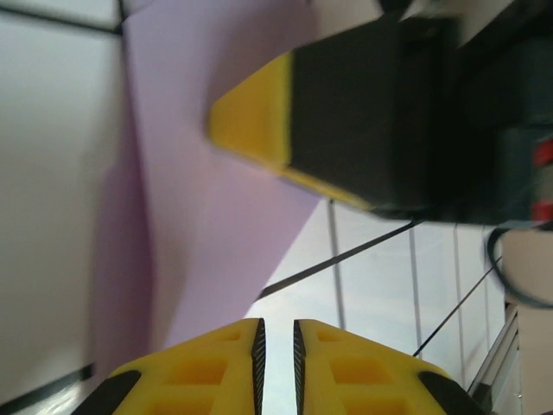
sideways and vertical correction to aim the gripper at the paper at (200,200)? Report lengths in cm. Tell me briefly.
2.9 cm left and 1.9 cm up should do it.
Would a 8 cm advance of the TCP along its approach vector fall short of the paper at (200,200)? Yes or no?
No.
